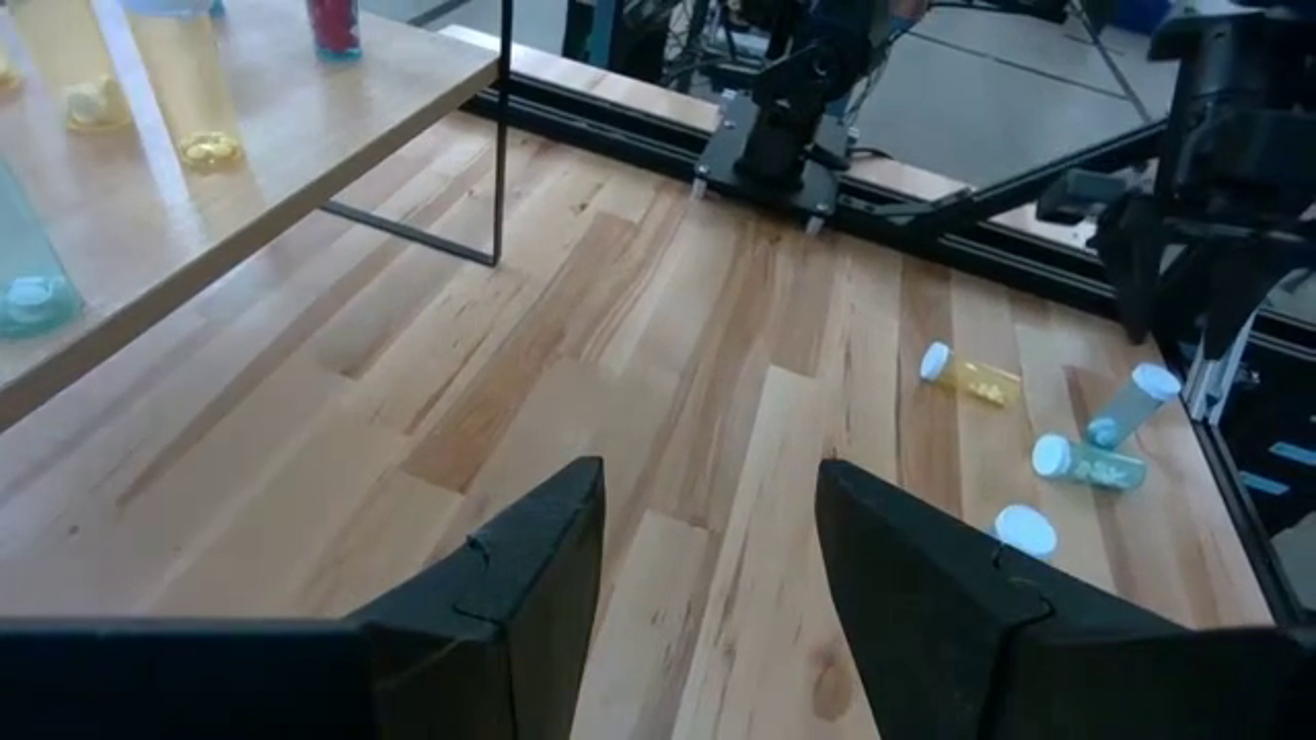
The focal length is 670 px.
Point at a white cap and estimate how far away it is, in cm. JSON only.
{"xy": [938, 352], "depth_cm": 46.2}
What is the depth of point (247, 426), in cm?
34.2
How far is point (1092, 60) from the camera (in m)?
3.674
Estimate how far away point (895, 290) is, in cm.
54.4
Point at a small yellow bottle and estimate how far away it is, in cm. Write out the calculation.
Location: (983, 381)
Edge pixels: (923, 356), (1017, 399)
Size in the image = sqrt((1017 - 923)^2 + (399 - 356)^2) = 103 px
True size ≈ 7.2 cm
Distance from the camera = focal length * true size / size in the image = 670 * 7.2 / 103 = 46.8 cm
